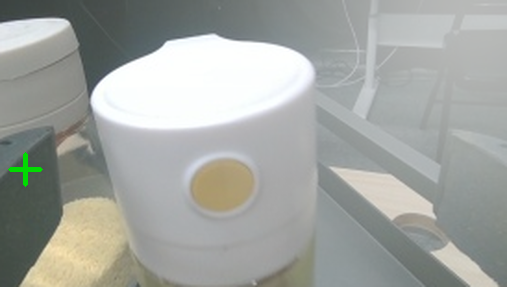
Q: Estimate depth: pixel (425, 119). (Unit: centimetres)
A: 177
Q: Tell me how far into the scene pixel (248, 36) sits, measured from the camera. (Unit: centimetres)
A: 223
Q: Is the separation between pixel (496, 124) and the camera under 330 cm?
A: yes
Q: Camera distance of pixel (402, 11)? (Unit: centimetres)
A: 193
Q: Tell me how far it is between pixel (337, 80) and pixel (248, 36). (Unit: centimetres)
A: 54
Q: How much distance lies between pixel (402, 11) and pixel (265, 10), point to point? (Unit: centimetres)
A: 71
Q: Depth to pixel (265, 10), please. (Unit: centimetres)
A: 224
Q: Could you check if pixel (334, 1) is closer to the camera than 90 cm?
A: no
